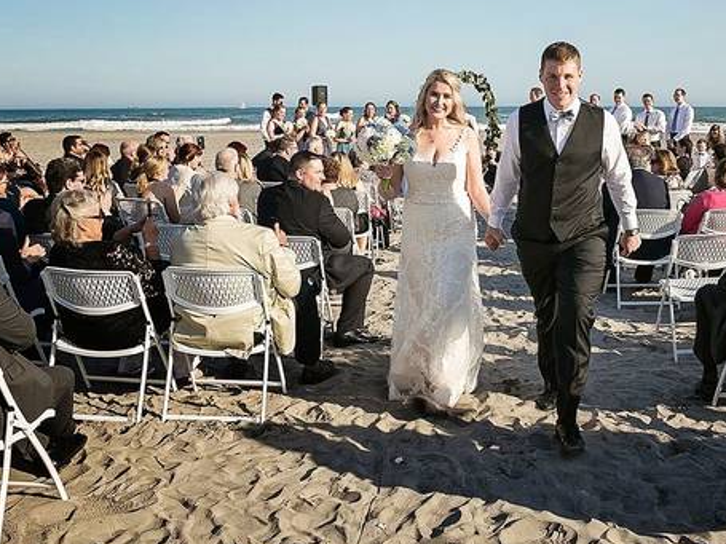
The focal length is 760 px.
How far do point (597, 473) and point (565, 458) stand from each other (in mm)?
224

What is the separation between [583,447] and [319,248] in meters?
2.71

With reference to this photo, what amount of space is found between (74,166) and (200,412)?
10.5ft

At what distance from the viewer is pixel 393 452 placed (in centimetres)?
438

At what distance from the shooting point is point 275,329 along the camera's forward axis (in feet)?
17.1

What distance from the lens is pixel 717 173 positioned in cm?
662

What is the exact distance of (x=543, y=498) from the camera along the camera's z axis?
371cm

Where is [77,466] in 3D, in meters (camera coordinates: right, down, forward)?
(-1.52, 1.06, 4.48)

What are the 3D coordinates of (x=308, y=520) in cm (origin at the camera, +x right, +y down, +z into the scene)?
(-24, 118, 372)

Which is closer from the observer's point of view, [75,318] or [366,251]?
[75,318]

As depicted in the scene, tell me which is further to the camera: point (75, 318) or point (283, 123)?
point (283, 123)

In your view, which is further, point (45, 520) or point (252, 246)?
point (252, 246)

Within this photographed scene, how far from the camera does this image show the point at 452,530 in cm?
351

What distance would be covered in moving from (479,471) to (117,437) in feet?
7.22

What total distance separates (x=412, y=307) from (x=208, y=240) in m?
1.34

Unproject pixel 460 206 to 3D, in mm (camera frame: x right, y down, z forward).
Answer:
(606, -400, 4588)

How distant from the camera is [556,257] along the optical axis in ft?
13.2

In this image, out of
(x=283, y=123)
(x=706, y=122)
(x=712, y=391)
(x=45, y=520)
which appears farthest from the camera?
(x=706, y=122)

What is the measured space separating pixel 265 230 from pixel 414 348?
123cm

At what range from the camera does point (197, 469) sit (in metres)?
4.35

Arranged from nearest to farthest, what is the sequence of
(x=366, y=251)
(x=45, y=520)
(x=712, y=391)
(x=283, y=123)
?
(x=45, y=520), (x=712, y=391), (x=366, y=251), (x=283, y=123)

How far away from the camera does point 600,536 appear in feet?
10.9

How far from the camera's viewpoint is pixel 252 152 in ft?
91.7
